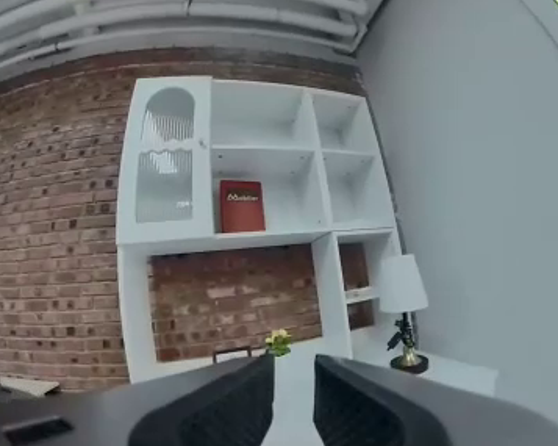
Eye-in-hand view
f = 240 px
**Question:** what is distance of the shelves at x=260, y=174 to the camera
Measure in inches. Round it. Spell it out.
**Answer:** forty-two inches

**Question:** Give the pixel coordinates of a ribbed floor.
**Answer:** ribbed floor not visible

